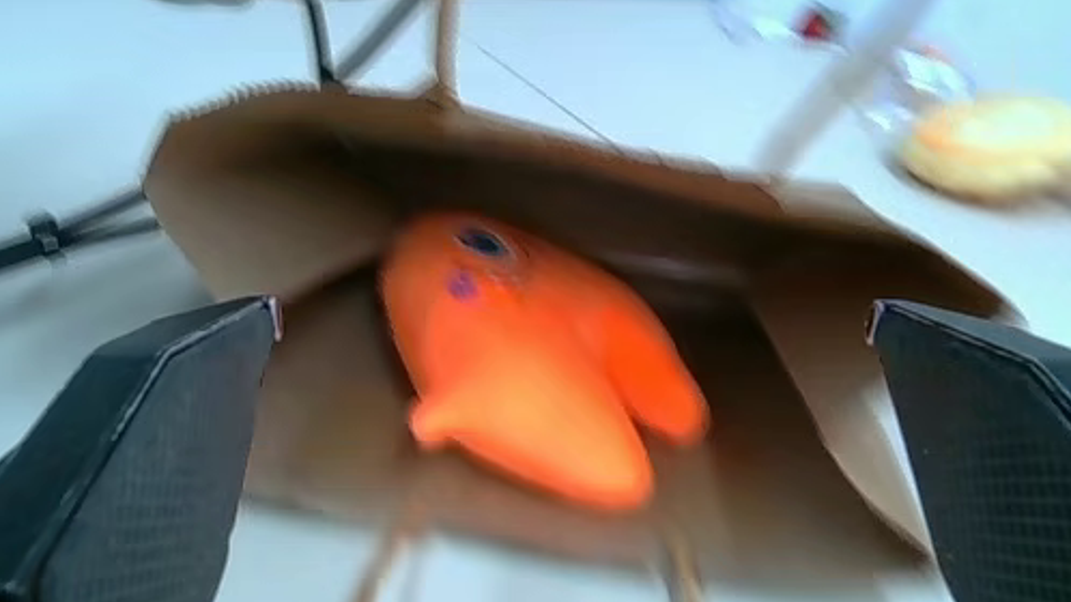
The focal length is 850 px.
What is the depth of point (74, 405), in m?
0.068
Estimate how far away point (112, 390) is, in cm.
6.9
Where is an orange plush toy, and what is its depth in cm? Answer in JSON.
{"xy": [536, 355], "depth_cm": 24.0}
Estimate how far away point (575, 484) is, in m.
0.225
